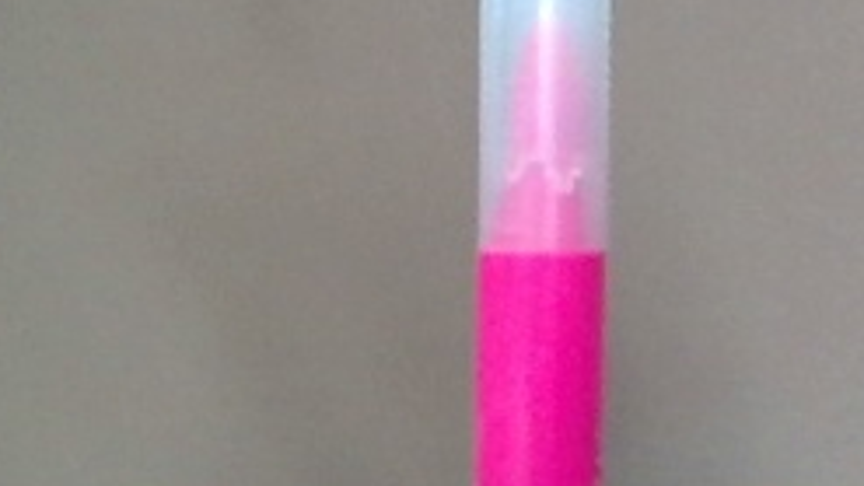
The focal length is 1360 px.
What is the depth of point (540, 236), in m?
0.147
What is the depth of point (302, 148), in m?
0.358
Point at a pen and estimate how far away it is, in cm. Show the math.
Location: (543, 347)
Opposite edges: (472, 455), (598, 457)
Apparent size = √((598 - 472)² + (457 - 455)²) = 126 px
Actual size ≈ 1.4 cm
Distance from the camera = focal length · actual size / apparent size = 1360 · 1.4 / 126 = 15.1 cm
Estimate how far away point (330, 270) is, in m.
0.363
